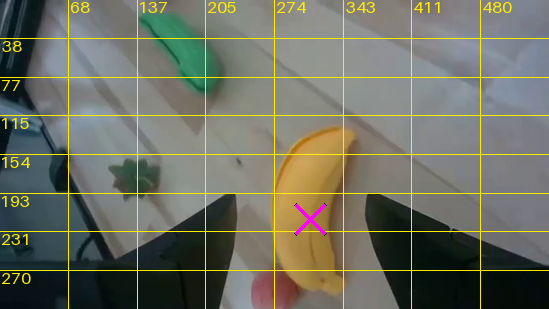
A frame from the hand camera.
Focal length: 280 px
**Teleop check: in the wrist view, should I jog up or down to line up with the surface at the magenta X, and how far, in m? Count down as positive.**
0.029

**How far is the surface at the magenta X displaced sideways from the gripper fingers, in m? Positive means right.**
0.009

